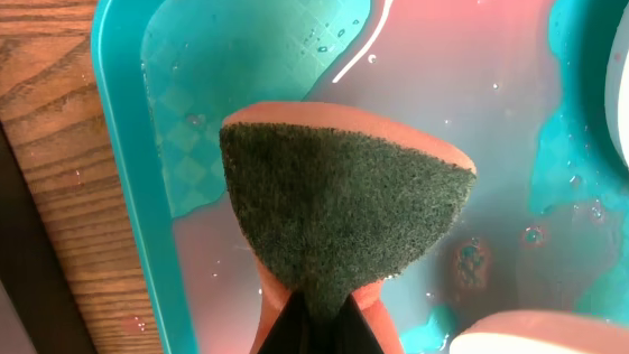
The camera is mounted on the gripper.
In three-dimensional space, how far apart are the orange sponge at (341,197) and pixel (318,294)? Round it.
2cm
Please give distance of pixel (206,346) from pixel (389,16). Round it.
21cm
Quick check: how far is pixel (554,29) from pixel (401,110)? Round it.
8cm
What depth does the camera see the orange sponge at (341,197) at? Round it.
8cm
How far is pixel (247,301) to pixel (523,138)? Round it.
18cm
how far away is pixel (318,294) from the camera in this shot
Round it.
8cm
